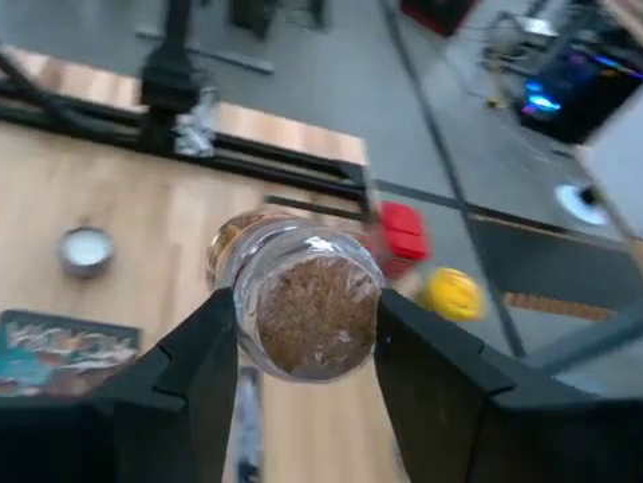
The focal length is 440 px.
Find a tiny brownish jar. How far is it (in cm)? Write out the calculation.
Position in the image: (298, 269)
Opposite edges: (266, 371), (315, 223)
Apparent span = √((315 − 266)² + (371 − 223)²) = 156 px
True span ≈ 3.9 cm
Distance from the camera = focal length × true span / apparent span = 440 × 3.9 / 156 = 11.0 cm
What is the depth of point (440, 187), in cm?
213.9
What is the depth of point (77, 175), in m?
0.630
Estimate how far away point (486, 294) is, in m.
1.749
